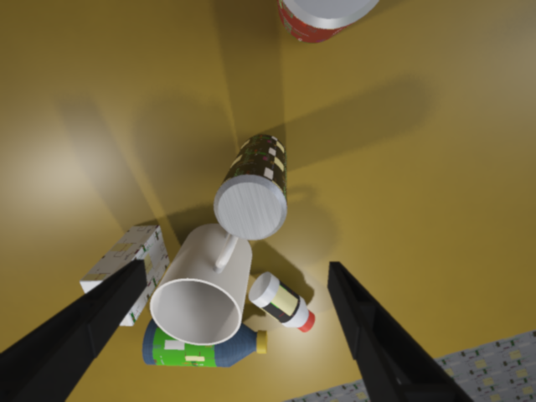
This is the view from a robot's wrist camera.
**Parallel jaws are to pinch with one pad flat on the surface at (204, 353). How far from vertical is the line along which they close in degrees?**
About 22 degrees

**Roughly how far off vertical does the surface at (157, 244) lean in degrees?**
About 0 degrees

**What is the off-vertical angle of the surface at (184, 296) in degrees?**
About 0 degrees

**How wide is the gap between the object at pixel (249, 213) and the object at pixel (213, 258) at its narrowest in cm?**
About 3.6 centimeters

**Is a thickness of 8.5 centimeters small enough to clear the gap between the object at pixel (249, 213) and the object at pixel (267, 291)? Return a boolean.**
True

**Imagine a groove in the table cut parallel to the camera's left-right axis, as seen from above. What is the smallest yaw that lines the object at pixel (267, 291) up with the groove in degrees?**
About 43 degrees

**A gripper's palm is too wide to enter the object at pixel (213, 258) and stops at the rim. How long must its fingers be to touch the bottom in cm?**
About 9.9 centimeters

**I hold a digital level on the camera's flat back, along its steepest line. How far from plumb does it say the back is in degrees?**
About 64 degrees

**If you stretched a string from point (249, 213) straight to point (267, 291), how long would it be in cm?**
About 19.0 centimeters

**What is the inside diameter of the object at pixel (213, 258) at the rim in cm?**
About 9.0 centimeters

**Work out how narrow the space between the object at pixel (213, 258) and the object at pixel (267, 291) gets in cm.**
About 2.0 centimeters

